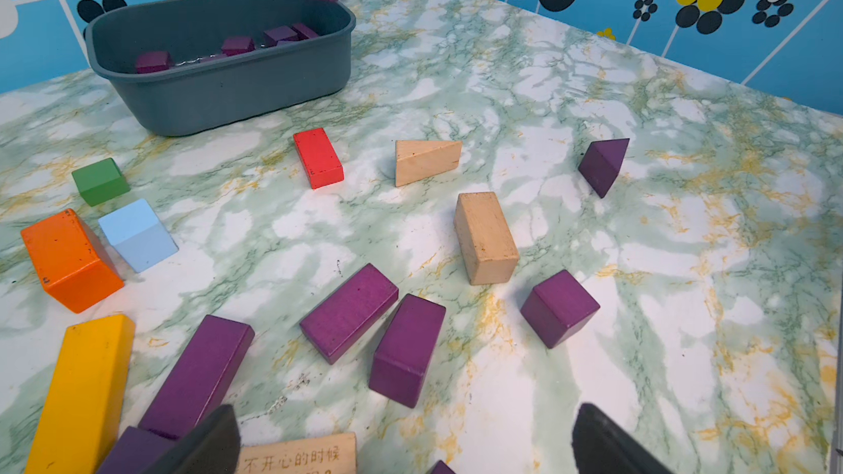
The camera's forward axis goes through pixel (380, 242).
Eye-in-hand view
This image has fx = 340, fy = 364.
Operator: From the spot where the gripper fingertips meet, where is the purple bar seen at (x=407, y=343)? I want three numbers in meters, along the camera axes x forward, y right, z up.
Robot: 0.104, 0.005, -0.012
